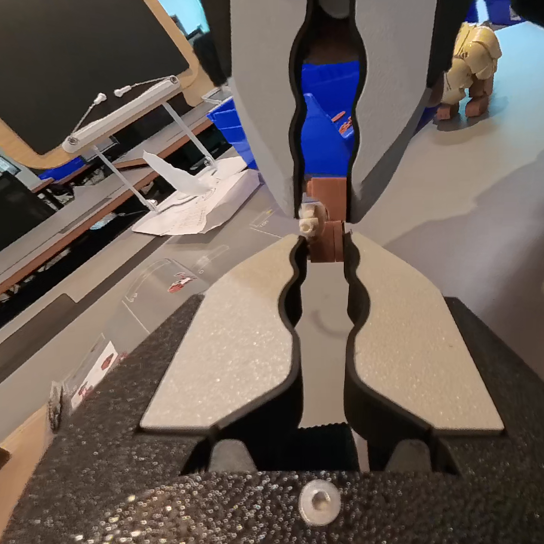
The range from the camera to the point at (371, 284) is 9.5 centimetres.
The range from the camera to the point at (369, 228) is 29.8 centimetres.
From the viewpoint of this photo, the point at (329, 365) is 21.5 centimetres away.
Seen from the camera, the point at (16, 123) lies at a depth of 55.5 centimetres.
